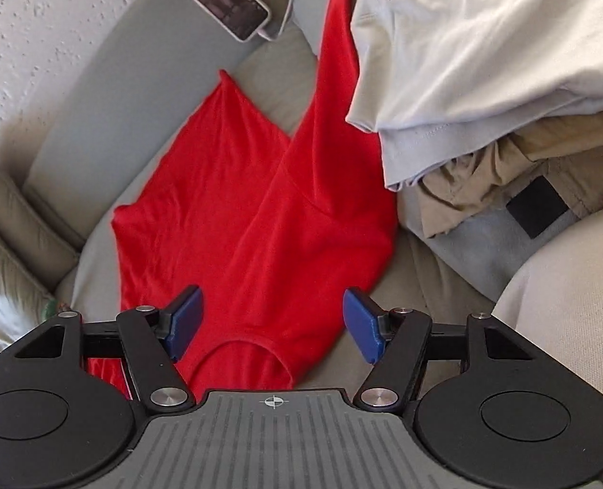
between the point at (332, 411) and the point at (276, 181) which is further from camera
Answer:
That would be the point at (276, 181).
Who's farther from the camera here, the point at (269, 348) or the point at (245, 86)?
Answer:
The point at (245, 86) is farther.
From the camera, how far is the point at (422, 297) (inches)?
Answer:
8.9 inches or so.
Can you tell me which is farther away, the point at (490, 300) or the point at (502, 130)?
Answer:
The point at (490, 300).
